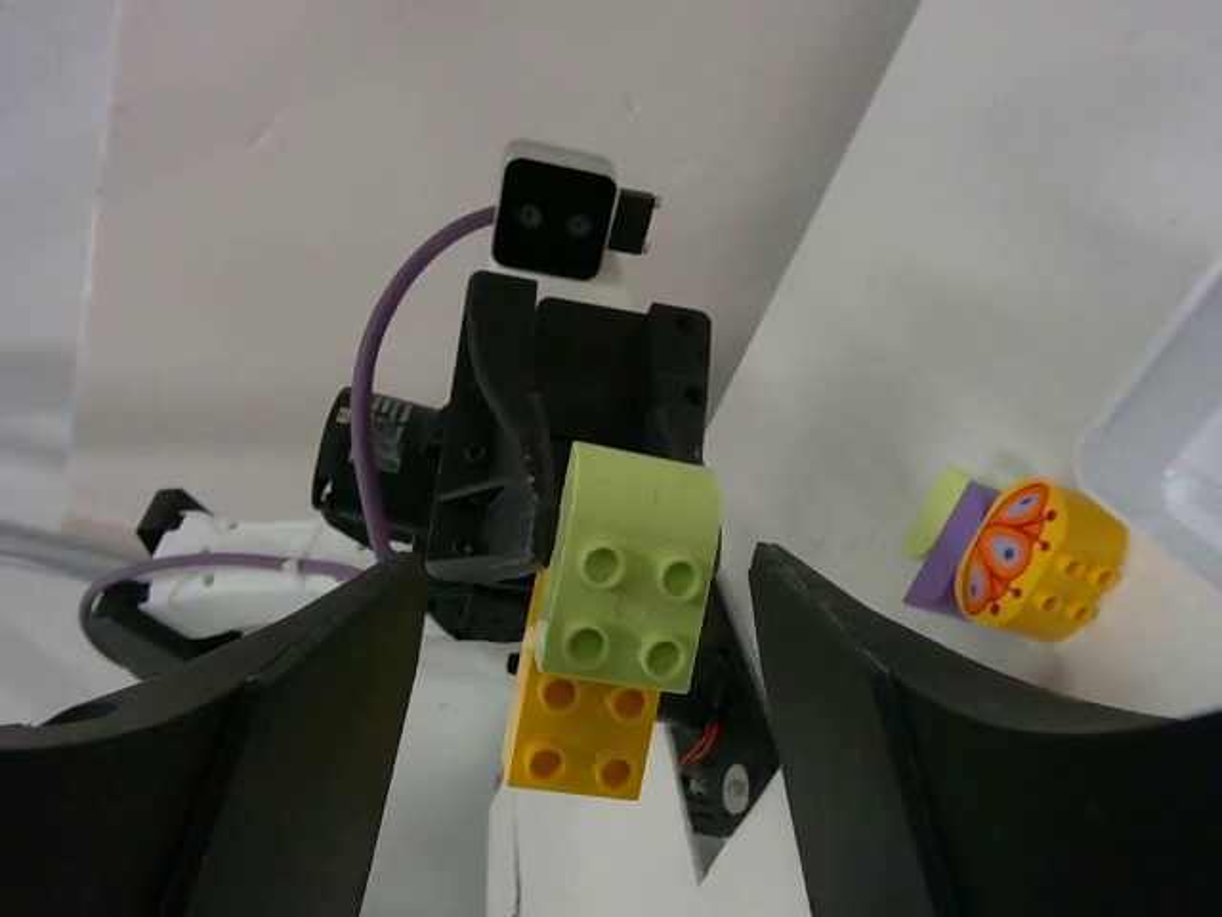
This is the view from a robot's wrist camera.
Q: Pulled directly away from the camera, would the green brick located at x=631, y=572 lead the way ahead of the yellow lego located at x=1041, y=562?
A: no
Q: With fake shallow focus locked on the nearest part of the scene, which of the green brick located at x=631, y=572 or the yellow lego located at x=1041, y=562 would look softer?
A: the yellow lego
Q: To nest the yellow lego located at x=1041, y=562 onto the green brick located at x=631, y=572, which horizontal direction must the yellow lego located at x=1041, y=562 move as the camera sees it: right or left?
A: left
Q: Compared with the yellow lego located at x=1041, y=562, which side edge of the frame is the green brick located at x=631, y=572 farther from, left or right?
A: right
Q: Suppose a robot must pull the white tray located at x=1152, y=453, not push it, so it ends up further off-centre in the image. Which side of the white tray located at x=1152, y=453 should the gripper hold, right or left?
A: right
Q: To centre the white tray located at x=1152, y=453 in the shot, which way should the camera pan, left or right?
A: right
